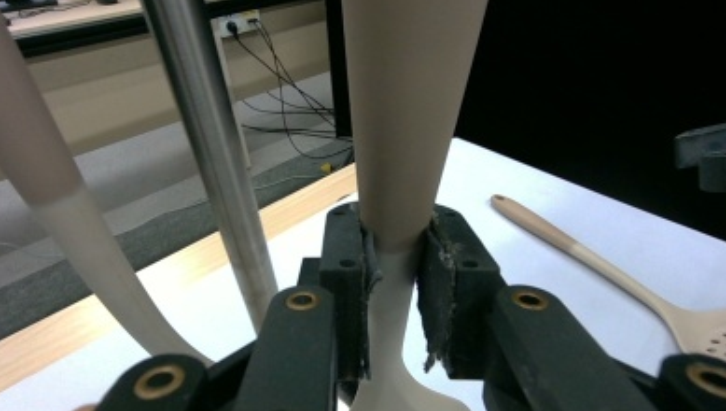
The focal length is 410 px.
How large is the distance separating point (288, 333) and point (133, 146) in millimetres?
2420

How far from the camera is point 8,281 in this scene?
1380 millimetres

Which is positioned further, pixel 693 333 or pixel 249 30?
pixel 249 30

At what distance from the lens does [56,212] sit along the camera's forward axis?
8.7 centimetres

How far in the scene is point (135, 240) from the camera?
153.2cm

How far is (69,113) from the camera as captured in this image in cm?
131.8

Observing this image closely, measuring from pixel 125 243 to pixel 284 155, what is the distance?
77.9 centimetres

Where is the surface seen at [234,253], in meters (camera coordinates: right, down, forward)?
(-0.055, 0.020, 0.173)

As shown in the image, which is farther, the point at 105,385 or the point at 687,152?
the point at 105,385

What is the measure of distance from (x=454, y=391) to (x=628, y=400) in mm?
313

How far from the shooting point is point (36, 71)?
1.21m

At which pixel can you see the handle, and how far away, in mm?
[394,217], 82 mm

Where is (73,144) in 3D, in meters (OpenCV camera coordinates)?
(-0.994, -0.209, 1.369)

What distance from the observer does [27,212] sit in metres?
1.70

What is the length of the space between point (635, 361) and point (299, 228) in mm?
366

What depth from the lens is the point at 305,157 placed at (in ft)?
6.33

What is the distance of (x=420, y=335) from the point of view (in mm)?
377

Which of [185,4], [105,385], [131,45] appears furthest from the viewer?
[131,45]
